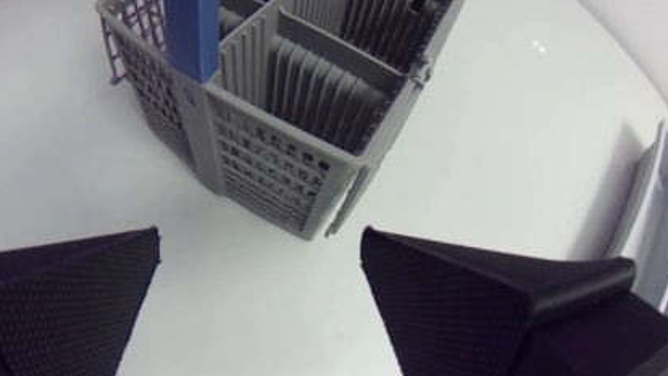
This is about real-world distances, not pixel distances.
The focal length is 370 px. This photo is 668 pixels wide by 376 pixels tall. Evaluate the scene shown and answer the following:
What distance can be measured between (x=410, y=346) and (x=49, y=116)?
299 millimetres

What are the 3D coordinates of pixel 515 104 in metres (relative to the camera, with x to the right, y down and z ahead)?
(0.183, -0.076, 0.327)

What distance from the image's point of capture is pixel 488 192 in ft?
0.908

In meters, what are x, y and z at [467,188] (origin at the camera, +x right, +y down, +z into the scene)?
(0.105, 0.002, 0.275)

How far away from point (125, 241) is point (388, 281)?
0.070 metres

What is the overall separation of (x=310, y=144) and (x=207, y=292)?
5.00 inches

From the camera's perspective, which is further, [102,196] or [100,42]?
[100,42]

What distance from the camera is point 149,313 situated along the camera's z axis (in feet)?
0.632

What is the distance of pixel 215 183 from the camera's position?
0.706ft

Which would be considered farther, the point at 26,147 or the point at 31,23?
the point at 31,23

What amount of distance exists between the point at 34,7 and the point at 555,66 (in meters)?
0.618

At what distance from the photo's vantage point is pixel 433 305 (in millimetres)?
72

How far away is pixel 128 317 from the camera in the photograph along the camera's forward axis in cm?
8.3

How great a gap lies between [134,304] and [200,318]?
0.124 metres

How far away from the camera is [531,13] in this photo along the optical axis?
1.368 ft

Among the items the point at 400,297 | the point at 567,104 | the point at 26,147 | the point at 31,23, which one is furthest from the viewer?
the point at 567,104

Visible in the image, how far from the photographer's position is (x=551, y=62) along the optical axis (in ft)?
1.236

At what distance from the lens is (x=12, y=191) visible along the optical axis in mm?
195

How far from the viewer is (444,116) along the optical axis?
0.300 m

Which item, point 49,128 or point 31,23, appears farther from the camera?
point 31,23

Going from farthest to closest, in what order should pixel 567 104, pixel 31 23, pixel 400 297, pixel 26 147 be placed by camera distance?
pixel 567 104, pixel 31 23, pixel 26 147, pixel 400 297

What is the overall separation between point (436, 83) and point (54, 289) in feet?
1.053

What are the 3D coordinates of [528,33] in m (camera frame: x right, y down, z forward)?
(0.258, -0.183, 0.392)
